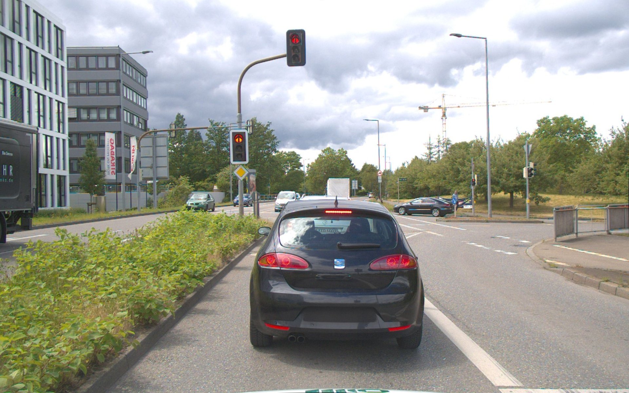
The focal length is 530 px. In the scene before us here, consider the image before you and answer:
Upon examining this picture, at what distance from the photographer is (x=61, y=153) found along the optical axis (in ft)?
172

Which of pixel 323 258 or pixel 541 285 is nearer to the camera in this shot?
pixel 323 258

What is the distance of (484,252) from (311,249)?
10756 mm

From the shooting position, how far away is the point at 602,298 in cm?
801

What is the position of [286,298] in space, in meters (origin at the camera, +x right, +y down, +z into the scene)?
(-0.30, 0.91, 4.80)

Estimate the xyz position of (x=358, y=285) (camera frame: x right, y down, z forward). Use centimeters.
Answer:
(35, 78, 471)

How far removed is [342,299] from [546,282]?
6.25 m

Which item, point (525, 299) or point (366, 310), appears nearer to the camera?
point (366, 310)

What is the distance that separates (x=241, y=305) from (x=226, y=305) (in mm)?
216

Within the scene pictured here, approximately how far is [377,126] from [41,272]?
2414 inches

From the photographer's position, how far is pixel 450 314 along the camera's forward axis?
691cm

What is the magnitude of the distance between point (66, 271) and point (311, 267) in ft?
11.7

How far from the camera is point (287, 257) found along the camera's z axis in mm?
4902

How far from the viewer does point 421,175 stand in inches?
3109

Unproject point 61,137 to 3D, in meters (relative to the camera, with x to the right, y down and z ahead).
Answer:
(-25.62, -5.26, 52.42)

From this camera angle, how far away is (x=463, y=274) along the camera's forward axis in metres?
10.3

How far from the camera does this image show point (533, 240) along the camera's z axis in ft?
57.7

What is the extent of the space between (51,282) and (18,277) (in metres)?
0.61

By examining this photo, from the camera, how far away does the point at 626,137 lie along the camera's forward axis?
48080 millimetres

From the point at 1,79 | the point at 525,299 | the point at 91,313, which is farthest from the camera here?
the point at 1,79

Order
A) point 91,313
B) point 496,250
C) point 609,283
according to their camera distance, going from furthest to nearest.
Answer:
point 496,250, point 609,283, point 91,313

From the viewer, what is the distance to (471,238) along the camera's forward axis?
18.9 meters
